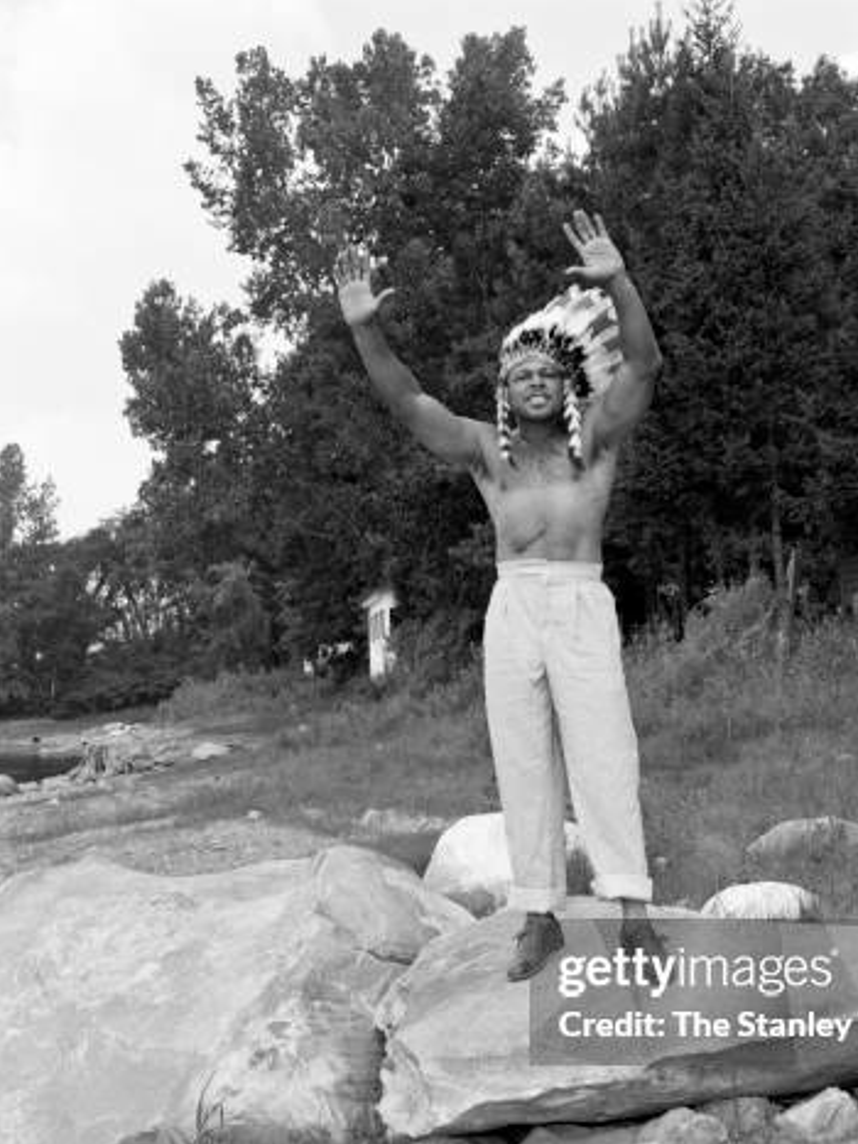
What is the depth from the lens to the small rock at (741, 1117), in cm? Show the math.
Edges: (704, 1113), (771, 1103)
Physical size across the line of sight ≈ 26.0 cm
Size in pixels = √((771 − 704)² + (1113 − 1103)²) = 68 px
Focal length ≈ 1560 px
Distance = focal length × physical size / size in pixels = 1560 × 26.0 / 68 = 596.5 cm
